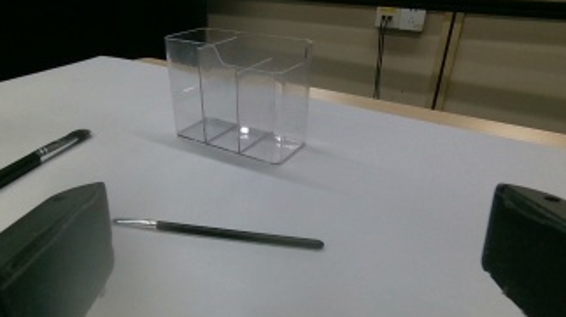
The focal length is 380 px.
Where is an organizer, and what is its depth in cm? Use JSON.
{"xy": [239, 70], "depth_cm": 31.7}
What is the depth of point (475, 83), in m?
1.364
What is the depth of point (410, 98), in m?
1.503
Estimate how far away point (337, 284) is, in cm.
22.2
